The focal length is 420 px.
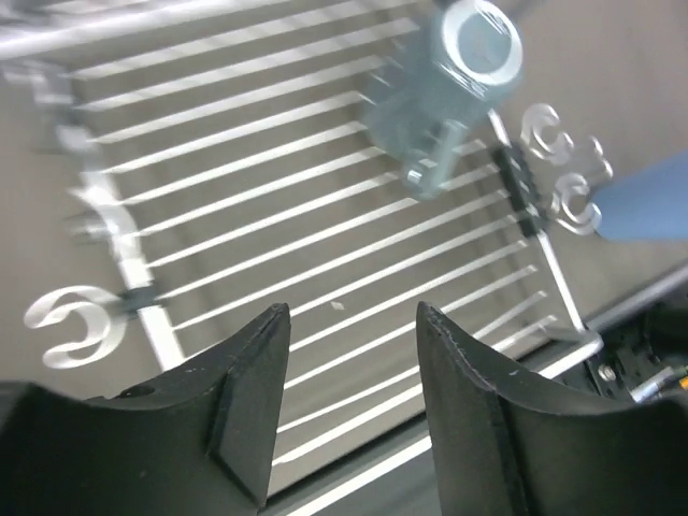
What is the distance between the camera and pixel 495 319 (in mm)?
404

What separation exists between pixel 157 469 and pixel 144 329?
0.305 metres

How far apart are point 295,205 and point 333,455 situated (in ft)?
0.708

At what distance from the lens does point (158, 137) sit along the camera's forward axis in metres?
0.340

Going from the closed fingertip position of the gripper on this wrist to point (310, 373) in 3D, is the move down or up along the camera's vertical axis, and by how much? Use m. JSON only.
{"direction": "down", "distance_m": 0.078}

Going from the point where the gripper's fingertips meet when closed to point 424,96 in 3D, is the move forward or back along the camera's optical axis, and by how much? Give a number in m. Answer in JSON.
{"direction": "forward", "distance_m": 0.127}

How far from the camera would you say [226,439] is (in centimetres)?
7.6

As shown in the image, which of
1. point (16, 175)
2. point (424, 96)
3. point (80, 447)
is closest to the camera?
point (80, 447)

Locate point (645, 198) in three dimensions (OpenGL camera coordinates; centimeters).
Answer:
(26.4, 5.4, -37.0)

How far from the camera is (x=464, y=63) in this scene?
0.241m

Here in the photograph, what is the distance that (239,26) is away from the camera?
36.1 centimetres

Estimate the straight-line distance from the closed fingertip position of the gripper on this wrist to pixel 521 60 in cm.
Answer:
20.2

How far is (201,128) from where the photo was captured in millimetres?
349

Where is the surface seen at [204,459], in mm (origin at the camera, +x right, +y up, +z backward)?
(-23, -32, -66)

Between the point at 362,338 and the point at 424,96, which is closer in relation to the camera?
the point at 424,96

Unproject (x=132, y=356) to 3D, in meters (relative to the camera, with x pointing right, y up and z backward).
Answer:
(-0.169, -0.076, -0.325)

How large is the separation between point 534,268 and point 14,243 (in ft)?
1.482

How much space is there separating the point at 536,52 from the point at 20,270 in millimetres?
519

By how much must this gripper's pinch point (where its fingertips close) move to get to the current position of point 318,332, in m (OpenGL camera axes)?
(-0.027, -0.045, -0.213)

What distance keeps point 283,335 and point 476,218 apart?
12.48 inches

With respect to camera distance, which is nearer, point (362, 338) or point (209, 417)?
point (209, 417)

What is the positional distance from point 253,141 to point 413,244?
0.556 ft

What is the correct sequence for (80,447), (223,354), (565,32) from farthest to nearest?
1. (565,32)
2. (223,354)
3. (80,447)

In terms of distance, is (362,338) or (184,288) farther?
(362,338)

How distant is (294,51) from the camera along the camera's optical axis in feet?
1.226

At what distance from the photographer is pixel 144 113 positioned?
13.33 inches

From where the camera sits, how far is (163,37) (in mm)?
343
